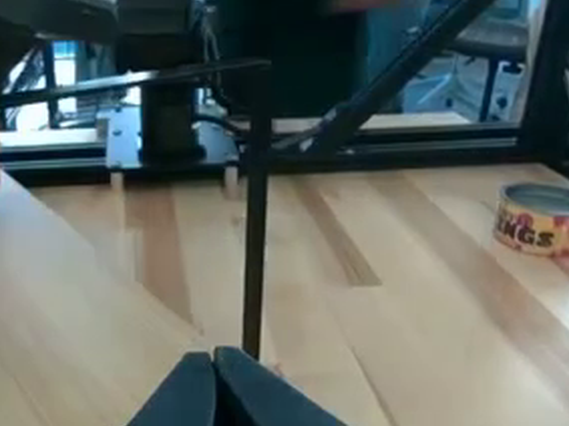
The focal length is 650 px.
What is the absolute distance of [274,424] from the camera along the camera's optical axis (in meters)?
0.076

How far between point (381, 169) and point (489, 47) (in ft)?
4.985

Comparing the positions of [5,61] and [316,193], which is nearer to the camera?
[5,61]

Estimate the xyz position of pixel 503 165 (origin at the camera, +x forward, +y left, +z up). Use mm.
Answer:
(683, -203, 43)

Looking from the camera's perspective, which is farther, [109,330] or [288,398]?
[109,330]

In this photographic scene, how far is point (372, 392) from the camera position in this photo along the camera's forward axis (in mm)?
351

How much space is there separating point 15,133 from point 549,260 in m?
0.529

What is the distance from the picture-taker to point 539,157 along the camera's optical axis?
0.686 metres

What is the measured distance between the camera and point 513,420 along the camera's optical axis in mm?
342

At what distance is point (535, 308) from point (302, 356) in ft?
0.521

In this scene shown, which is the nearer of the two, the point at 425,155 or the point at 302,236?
the point at 302,236

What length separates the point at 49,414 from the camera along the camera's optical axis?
0.249 meters

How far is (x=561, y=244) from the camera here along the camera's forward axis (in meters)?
0.503

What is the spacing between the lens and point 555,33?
0.646m

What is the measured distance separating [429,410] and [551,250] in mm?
211

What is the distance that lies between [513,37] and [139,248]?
1760 mm

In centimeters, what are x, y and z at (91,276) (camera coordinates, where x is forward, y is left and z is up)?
(35.4, 10.9, -3.5)

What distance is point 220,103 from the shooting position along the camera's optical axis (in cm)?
64.7

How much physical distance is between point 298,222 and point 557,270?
18.4 cm

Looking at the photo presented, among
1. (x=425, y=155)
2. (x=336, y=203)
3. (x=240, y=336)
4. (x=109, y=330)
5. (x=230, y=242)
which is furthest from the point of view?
(x=425, y=155)

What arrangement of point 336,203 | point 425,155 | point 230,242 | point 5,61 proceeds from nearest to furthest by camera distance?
point 5,61 → point 230,242 → point 336,203 → point 425,155

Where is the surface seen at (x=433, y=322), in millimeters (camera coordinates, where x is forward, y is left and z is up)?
(418, -87, -67)

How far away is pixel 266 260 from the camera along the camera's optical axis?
480 millimetres
